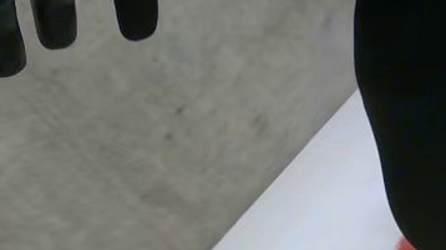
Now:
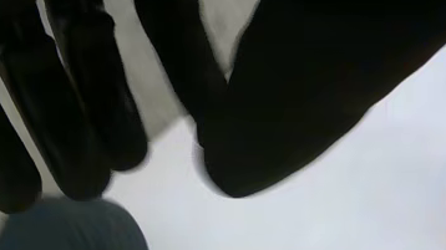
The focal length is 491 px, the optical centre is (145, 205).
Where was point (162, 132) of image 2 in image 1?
[210, 241]
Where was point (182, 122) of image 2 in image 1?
[231, 227]
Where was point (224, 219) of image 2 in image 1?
out of view
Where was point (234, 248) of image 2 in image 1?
out of view
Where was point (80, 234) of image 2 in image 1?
out of view
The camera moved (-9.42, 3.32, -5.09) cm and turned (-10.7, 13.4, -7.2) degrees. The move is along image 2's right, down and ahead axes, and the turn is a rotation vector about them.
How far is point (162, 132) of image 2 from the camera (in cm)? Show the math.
Match in image 1: (210, 241)
Lens distortion: small
Corrected for the turn = (210, 241) rotated by (10.7, -13.4, 7.2) degrees = (95, 149)
Parallax in x = 95 - 162 = -67 px
Pixels from centre = 95 - 145 = -50 px
Depth = (focal length · move right - pixels from centre · move ahead) / parallax = (491 · (-9.42) - (-50) · (-5.09)) / (-67) = (-4625.22 - 254.5) / (-67) = -4879.72 / (-67) = 72.8 cm
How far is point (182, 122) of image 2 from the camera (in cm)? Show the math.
Match in image 1: (231, 227)
Lens distortion: small
Corrected for the turn = (231, 227) rotated by (10.7, -13.4, 7.2) degrees = (118, 138)
Parallax in x = 118 - 182 = -64 px
Pixels from centre = 118 - 145 = -27 px
Depth = (focal length · move right - pixels from centre · move ahead) / parallax = (491 · (-9.42) - (-27) · (-5.09)) / (-64) = (-4625.22 - 137.43) / (-64) = -4762.65 / (-64) = 74.4 cm
